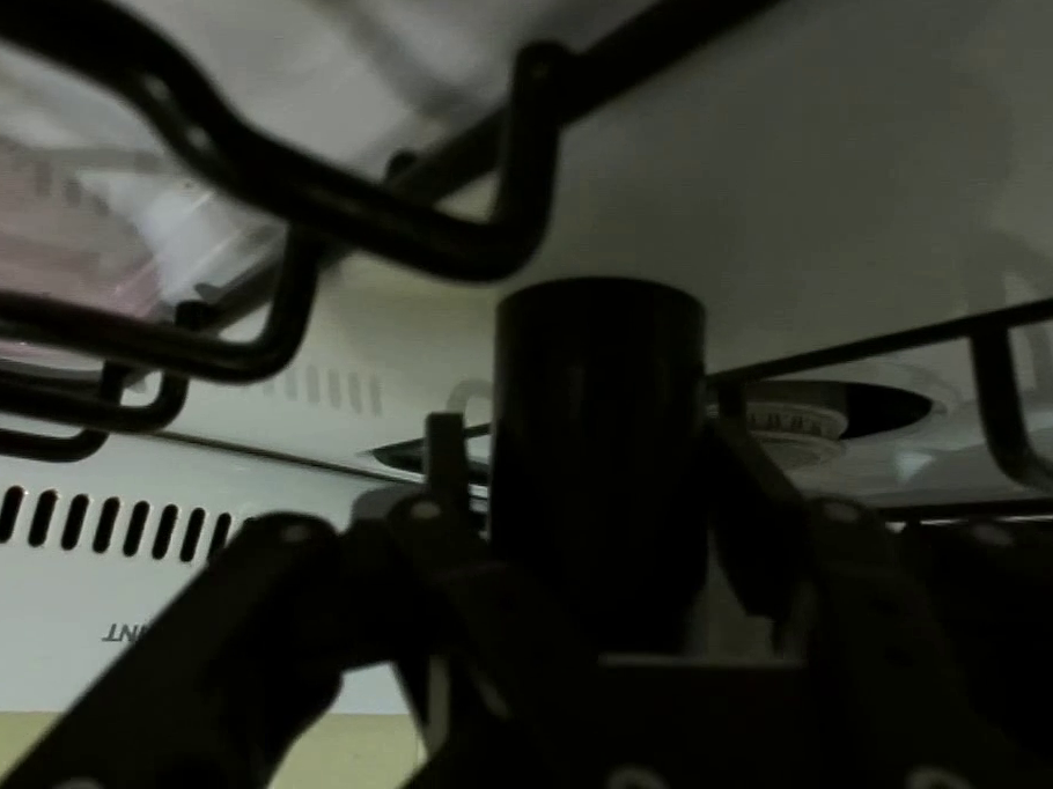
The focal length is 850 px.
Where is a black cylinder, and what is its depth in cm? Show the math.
Pixel: (595, 518)
Edges: (492, 465), (689, 465)
Apparent size = 689 - 492 = 197 px
True size ≈ 3.5 cm
Distance from the camera = focal length * true size / apparent size = 850 * 3.5 / 197 = 15.1 cm
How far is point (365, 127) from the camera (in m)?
0.129
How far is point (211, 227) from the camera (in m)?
0.182
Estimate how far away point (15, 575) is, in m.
0.292
